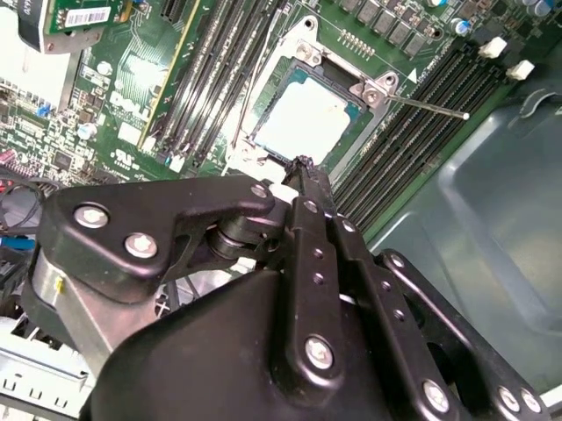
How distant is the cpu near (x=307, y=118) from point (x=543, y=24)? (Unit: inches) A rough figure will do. 5 in
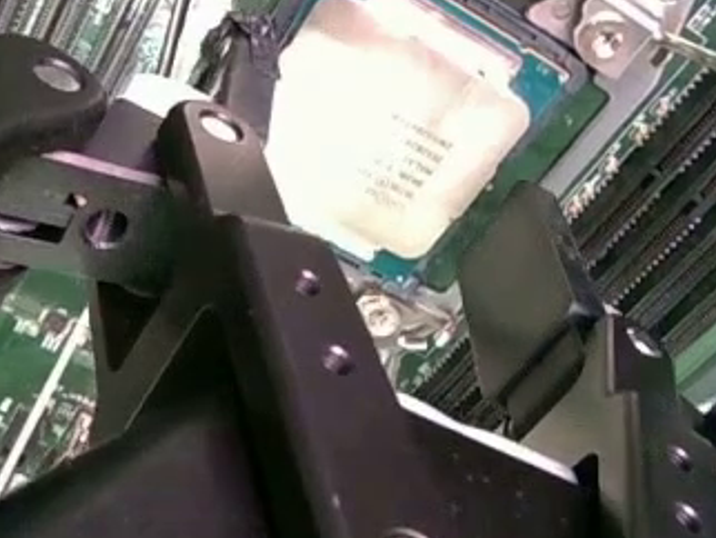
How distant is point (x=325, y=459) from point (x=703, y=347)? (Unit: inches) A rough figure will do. 6 in
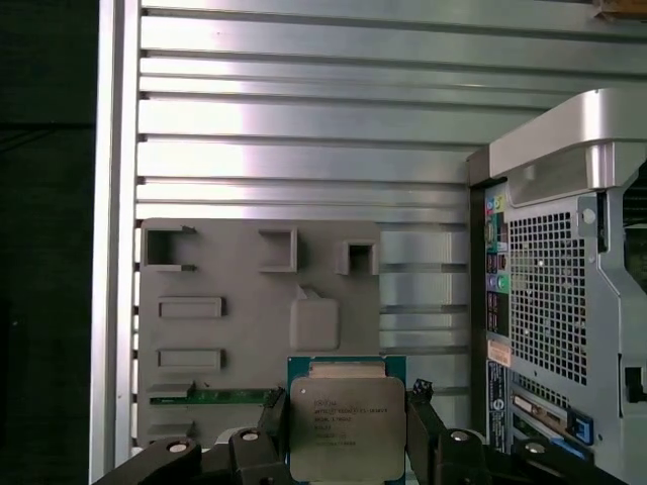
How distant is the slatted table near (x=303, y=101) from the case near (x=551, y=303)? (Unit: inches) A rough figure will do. 11 in
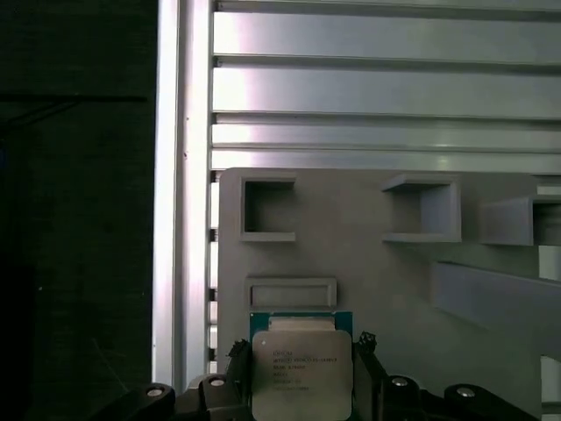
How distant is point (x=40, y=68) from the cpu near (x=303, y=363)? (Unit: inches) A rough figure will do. 51 in
